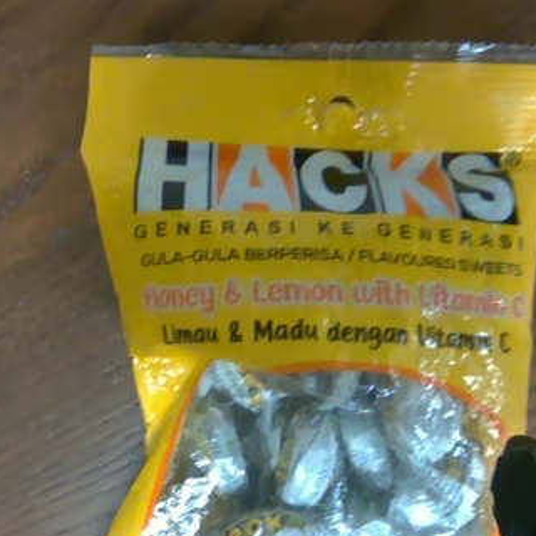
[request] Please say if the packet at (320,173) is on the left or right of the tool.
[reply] right
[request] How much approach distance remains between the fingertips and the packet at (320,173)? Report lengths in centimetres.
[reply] about 4.8 cm
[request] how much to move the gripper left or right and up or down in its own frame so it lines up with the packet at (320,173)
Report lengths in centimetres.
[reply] 2.0 cm to the right, 4.3 cm up
